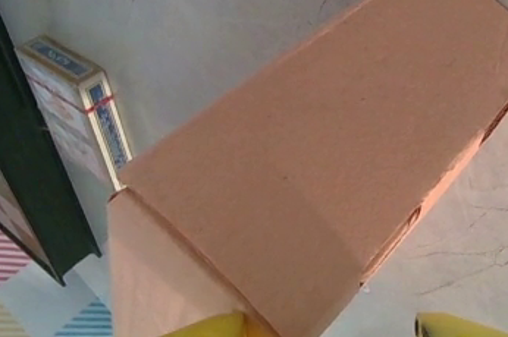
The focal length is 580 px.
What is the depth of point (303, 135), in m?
0.11
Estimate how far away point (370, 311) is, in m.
0.28
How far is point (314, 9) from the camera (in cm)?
18.9
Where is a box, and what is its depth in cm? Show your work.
Position in the image: (270, 204)
Opposite edges: (221, 99), (392, 249)
Span in pixels = √((392 − 221)² + (249 − 99)²) = 227 px
Physical span ≈ 4.3 cm
Depth = focal length × physical span ÷ span in pixels = 580 × 4.3 ÷ 227 = 11.0 cm
